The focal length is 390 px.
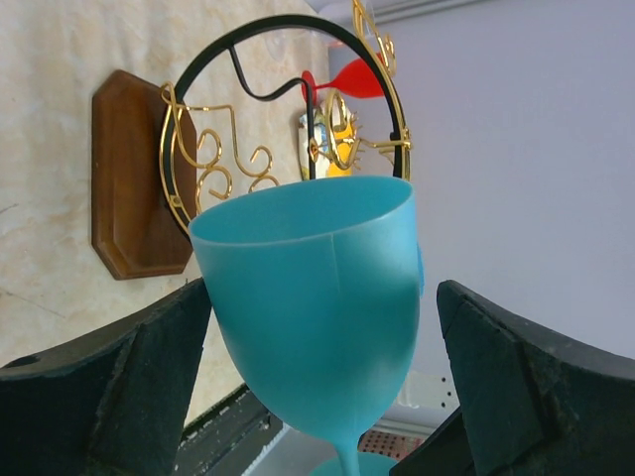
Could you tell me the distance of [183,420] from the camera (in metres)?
0.122

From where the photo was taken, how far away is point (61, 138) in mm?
345

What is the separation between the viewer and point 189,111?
0.496 m

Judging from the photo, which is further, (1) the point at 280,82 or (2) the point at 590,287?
(2) the point at 590,287

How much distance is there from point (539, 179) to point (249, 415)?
0.745m

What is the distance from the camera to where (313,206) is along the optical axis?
159 millimetres

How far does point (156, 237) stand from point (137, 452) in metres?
0.363

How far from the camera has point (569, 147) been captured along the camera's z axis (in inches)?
31.69

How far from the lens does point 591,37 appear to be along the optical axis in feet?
2.527

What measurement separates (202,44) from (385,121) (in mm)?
535

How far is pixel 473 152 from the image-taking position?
2.884 ft

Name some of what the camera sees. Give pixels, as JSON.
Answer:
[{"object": "teal wine glass", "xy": [317, 297]}]

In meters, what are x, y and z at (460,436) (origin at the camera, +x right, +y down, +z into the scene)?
(0.078, 0.112, 0.217)

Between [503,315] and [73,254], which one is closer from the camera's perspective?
[503,315]

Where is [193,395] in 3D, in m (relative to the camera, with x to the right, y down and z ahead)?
(-0.165, 0.201, 0.495)

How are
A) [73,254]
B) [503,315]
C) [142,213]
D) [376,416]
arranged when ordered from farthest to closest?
[142,213], [73,254], [376,416], [503,315]

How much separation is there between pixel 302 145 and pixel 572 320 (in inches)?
27.23

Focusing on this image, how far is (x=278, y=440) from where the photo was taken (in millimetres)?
680
